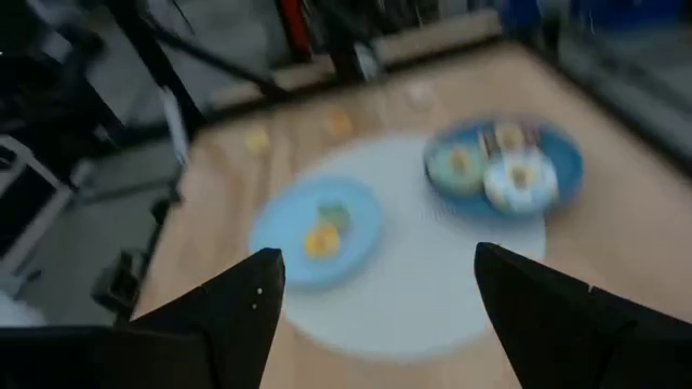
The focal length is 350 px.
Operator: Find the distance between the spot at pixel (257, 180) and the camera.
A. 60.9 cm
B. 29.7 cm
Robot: A
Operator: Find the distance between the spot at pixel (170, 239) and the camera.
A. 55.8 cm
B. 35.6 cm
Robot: A
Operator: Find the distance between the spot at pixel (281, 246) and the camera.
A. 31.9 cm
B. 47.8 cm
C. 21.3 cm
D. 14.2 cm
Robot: B
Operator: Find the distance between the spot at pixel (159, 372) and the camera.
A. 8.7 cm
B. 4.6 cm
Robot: B
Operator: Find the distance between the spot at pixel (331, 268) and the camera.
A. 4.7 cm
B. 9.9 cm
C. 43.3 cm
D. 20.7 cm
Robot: C
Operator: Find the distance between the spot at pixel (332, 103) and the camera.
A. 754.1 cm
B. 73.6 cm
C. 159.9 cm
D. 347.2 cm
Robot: B
